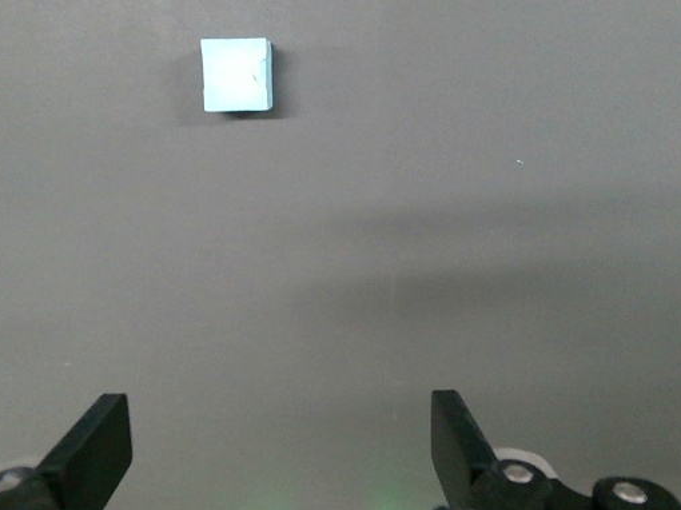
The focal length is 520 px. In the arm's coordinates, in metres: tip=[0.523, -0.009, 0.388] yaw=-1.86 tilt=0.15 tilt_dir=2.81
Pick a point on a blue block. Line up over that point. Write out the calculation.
Blue block: pixel (238, 75)
Where the gripper would land: (307, 201)
Error right in the picture ≈ -0.059 m
Error up in the picture ≈ 0.127 m
Picture right, in the arm's axes = (cos(yaw), sin(yaw)) = (cos(-1.86), sin(-1.86)) = (-0.285, -0.958)
Picture up, in the arm's axes = (-sin(yaw), cos(yaw)) = (0.958, -0.285)
Move = error right * picture right + error up * picture up = -0.059 * (-0.285, -0.958) + 0.127 * (0.958, -0.285) = (0.138, 0.020) m
Goal = tip + move = (0.523, -0.009) + (0.138, 0.020) = (0.661, 0.011) m
Distance to move = sqrt(0.138^2 + 0.020^2) = 0.139 m
Lined up before the move (within 0.02 m)? 0.139 >= 0.02, so no
